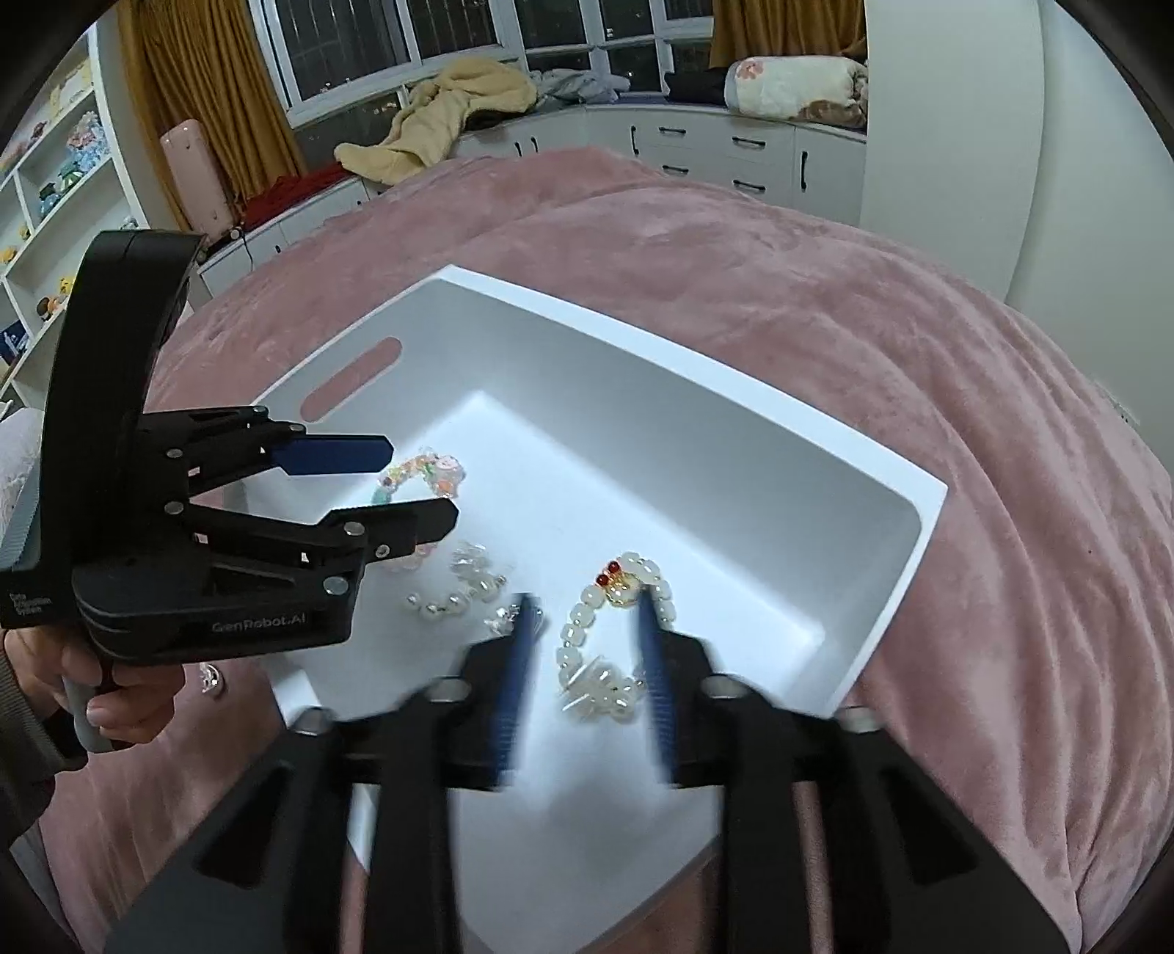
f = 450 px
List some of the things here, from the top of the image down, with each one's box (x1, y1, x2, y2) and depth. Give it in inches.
1. white cabinet: [584, 106, 649, 157]; 58.4 in
2. white cabinet: [450, 109, 590, 158]; 58.0 in
3. white cabinet: [635, 109, 795, 170]; 44.2 in
4. white cabinet: [789, 128, 866, 225]; 38.4 in
5. white cabinet: [638, 146, 711, 181]; 55.3 in
6. white cabinet: [707, 156, 792, 207]; 45.7 in
7. white cabinet: [200, 178, 371, 297]; 43.3 in
8. white plastic bin: [232, 267, 946, 954]; 6.3 in
9. pearl earring: [405, 543, 508, 622]; 9.2 in
10. white beaded bracelet: [555, 551, 676, 723]; 7.3 in

